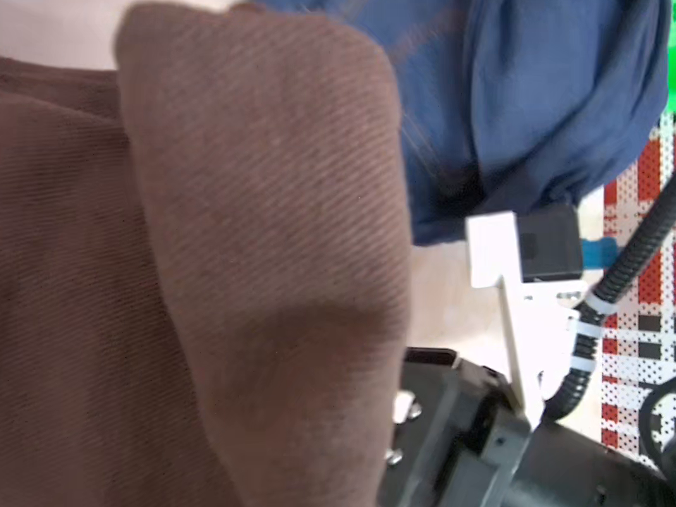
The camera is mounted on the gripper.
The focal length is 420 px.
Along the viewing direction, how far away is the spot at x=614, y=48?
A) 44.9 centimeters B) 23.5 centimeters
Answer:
B
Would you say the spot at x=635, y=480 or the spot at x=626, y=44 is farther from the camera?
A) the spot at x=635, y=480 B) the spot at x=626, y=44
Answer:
B
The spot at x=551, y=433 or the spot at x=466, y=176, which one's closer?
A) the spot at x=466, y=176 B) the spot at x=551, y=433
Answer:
B
